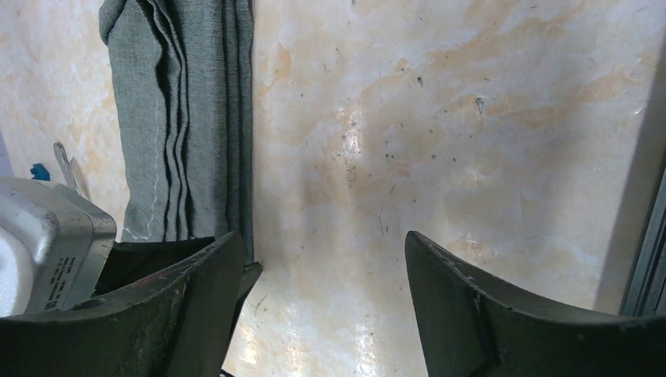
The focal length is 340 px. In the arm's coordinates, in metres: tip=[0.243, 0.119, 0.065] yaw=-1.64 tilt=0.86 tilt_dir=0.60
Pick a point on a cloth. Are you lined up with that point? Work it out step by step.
Cloth: at (179, 41)
Spot straight below the gripper: (381, 209)
Offset right in the image ≈ -0.164 m
Offset up in the image ≈ 0.105 m
Image right, in the arm's axes = (cos(yaw), sin(yaw)) = (cos(-1.64), sin(-1.64)) = (-0.069, -0.998)
Image up, in the arm's axes = (-sin(yaw), cos(yaw)) = (0.998, -0.069)
Move = offset right · image right + offset up · image up = -0.164 · (-0.069, -0.998) + 0.105 · (0.998, -0.069) = (0.116, 0.156) m
Target = tip + move = (0.243, 0.119) + (0.116, 0.156) = (0.359, 0.275) m
Length of the move = √(0.116² + 0.156²) = 0.194 m
Lined up (within 0.02 m)? 0.194 ≥ 0.02, so no
